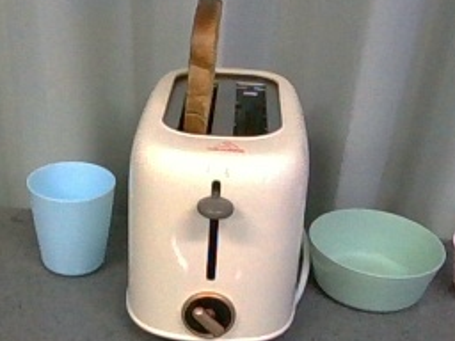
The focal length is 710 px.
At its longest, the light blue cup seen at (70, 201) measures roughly 4.1 inches.
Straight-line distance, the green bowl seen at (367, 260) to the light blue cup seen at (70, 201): 11.4 inches.
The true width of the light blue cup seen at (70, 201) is 2.6 inches.
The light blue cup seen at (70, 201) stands 3.3 inches high.
